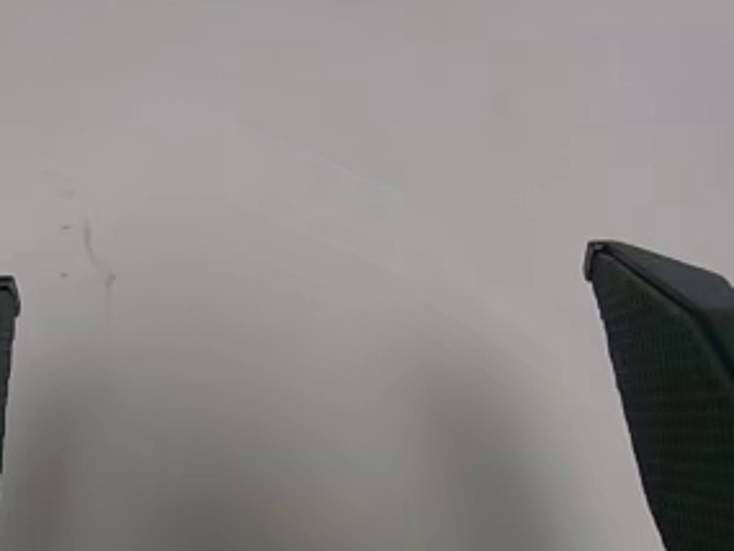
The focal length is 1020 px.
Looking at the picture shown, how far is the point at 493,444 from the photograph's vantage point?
7.36 inches

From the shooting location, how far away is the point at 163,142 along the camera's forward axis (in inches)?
9.17

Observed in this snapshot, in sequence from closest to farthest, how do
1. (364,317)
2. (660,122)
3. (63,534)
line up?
(63,534) → (364,317) → (660,122)

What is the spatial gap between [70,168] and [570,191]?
0.367 ft

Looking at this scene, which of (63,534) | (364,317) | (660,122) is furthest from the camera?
(660,122)

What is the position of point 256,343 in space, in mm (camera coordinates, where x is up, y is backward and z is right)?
(-13, -197, -22)

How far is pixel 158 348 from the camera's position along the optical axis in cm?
19.5

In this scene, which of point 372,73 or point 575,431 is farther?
point 372,73

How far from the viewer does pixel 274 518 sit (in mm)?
174

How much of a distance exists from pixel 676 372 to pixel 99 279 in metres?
0.131

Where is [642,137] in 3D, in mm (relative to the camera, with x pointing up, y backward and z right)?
(32, -242, 62)

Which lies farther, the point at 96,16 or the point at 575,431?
the point at 96,16

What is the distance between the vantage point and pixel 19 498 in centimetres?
17.2

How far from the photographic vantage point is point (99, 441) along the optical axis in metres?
0.181

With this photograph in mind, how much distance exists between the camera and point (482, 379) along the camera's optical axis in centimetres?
19.6

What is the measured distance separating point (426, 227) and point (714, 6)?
115 millimetres

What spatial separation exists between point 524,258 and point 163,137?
8.7 centimetres

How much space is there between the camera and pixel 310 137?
0.777ft

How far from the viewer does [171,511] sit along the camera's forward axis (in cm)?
17.3

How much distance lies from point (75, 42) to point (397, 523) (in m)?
0.154

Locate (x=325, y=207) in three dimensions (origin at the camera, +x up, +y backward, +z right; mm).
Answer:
(15, -222, -9)

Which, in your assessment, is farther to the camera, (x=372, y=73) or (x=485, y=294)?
(x=372, y=73)

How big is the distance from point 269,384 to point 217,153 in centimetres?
6.6
